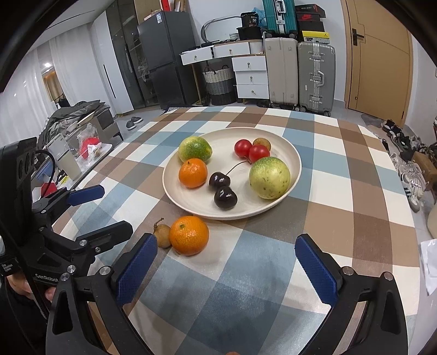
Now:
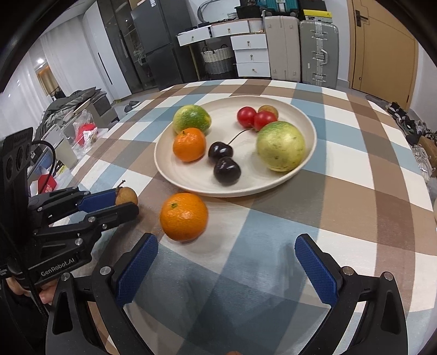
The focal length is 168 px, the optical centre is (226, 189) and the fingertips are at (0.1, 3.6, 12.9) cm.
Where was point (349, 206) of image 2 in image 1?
[328, 227]
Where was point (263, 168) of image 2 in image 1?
[254, 196]
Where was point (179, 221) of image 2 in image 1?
[186, 238]
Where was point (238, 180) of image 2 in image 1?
[234, 206]
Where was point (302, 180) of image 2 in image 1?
[287, 205]
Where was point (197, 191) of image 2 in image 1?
[199, 214]
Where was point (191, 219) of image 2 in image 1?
[196, 237]
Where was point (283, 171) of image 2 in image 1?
[271, 198]
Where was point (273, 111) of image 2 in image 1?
[266, 144]
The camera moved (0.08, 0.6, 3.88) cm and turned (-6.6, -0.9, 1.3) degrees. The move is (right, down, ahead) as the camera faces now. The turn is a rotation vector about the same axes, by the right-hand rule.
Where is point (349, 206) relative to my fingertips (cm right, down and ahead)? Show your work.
In image 1: (328, 227)
Lens distortion: too large to triangulate
Depth ≈ 14.7 cm
Right of the camera ≈ 13.4 cm
Down from the camera ≈ 1.9 cm
Offset = (right, down, depth) − fingertips = (13.4, 1.9, 14.7) − (0.1, 3.6, 12.9) = (13.3, -1.7, 1.8) cm
Between the fingers? no
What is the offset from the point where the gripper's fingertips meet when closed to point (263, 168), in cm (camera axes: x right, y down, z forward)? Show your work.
In image 1: (254, 196)
Lens distortion: small
With the camera's turn undone = (254, 196) rotated by (6.6, 0.9, -1.3) degrees = (257, 176)
Shift in y = 176 − 168 = 8 px, too small to triangulate
Depth ≈ 19.5 cm
Right of the camera = (x − centre x) × depth / focal length = (263 − 226) × 19.5 / 168 = 4.3 cm
Down from the camera = (y − centre y) × depth / focal length = (168 − 189) × 19.5 / 168 = -2.4 cm
Offset = (right, down, depth) − fingertips = (4.3, -2.4, 19.5) − (0.1, 3.6, 12.9) = (4.2, -6.0, 6.6) cm
Between the fingers? no
